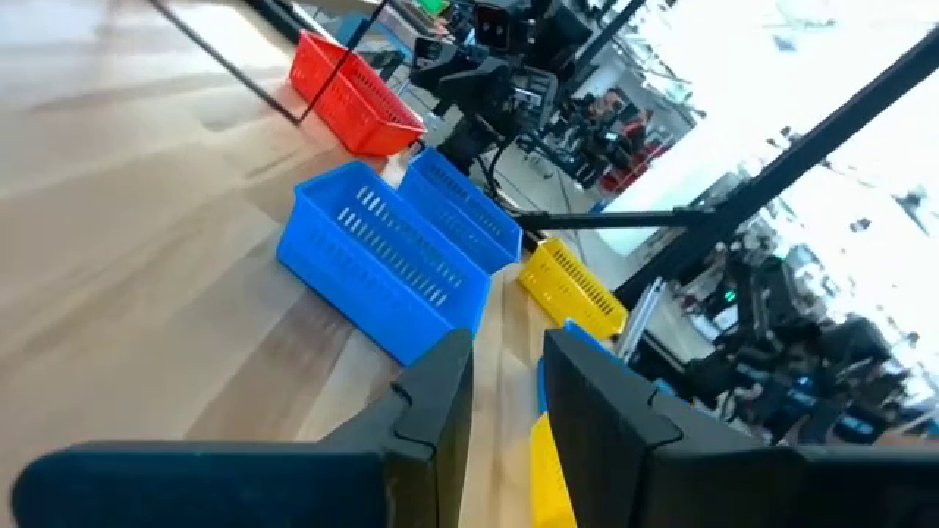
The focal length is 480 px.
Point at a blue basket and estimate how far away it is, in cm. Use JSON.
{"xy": [477, 236], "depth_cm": 50.4}
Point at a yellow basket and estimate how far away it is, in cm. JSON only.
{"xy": [562, 285], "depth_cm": 63.9}
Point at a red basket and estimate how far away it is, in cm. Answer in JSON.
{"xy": [360, 109], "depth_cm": 53.7}
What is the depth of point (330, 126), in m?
0.553
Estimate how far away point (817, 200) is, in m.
3.650
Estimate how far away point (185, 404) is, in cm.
22.0
